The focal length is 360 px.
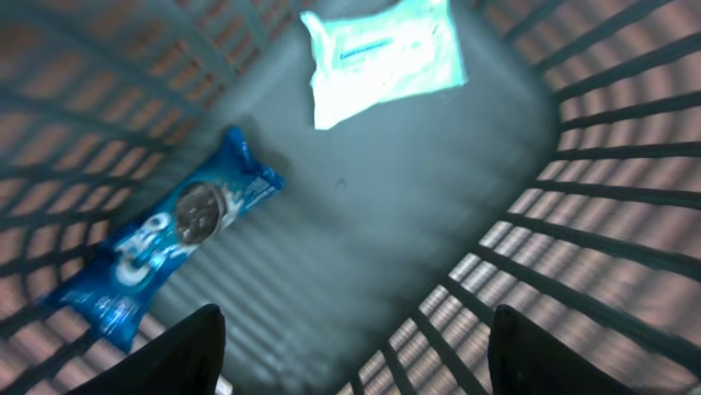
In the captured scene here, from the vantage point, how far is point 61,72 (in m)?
0.15

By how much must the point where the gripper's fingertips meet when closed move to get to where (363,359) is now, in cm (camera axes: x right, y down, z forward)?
(1.0, 10.2, 20.5)

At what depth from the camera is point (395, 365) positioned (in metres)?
0.26

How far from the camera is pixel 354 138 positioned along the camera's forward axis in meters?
0.30

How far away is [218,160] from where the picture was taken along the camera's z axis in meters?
0.28

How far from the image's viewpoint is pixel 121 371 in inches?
2.45

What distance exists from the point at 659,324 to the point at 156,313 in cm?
32.5

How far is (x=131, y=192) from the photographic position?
0.27m

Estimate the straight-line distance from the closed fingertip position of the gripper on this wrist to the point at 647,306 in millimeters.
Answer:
144

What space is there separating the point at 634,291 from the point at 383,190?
0.18 meters

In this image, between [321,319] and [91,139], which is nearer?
[91,139]

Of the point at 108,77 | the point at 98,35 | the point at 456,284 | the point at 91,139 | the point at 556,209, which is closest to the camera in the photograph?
the point at 98,35

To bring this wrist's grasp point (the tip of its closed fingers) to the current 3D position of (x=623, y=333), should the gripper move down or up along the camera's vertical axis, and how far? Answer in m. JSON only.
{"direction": "down", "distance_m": 0.025}

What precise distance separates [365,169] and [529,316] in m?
0.16

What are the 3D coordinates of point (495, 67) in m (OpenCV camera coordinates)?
(0.123, -0.112, 0.302)

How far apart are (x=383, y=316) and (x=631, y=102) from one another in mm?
233

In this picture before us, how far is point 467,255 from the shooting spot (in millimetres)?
299

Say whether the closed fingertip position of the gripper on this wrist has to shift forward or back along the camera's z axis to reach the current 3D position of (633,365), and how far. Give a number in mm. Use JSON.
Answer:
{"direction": "forward", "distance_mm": 48}

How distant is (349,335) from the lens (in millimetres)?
301

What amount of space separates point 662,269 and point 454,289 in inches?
5.39

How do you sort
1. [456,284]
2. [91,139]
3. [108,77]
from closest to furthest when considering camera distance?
[108,77] → [91,139] → [456,284]

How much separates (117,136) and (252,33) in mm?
110

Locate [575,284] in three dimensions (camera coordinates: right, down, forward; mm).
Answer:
(121, 46, 190)

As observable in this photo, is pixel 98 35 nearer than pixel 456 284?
Yes

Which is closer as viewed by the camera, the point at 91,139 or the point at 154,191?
the point at 91,139

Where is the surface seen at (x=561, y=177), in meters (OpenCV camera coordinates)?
(0.157, -0.016, 0.265)

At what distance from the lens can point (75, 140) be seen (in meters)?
0.18
